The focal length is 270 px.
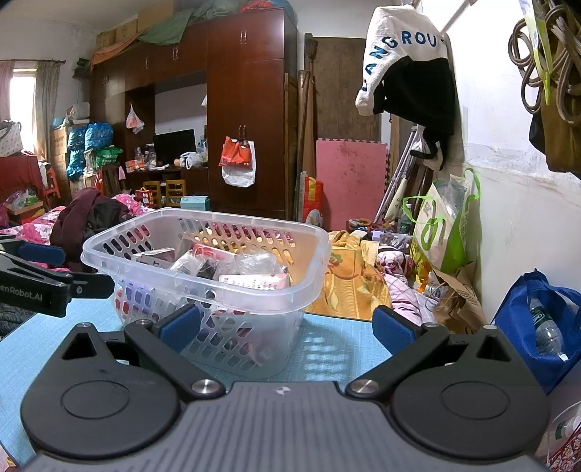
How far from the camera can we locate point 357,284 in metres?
0.865

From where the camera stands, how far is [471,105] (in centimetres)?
79.3

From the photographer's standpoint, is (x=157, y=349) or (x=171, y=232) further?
(x=171, y=232)

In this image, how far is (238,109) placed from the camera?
2.233m

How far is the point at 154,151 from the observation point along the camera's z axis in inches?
110.92

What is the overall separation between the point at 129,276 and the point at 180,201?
101.37 inches

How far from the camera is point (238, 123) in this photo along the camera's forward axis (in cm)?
228.3

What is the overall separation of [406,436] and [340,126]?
2.840 m

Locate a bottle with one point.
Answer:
[540, 319]

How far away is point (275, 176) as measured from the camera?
238.1cm

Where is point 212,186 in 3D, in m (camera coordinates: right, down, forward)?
(-0.737, -0.564, 2.540)

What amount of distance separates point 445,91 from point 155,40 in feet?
9.310

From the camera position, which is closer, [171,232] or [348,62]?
[171,232]

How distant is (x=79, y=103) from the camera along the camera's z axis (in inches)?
95.19

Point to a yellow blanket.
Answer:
[348,276]

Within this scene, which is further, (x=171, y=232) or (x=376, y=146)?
(x=376, y=146)

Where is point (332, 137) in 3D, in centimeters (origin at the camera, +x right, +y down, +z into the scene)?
(45.5, -108.6, 259.9)

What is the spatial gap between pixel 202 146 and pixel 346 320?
2.745 meters

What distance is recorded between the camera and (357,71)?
2300 millimetres
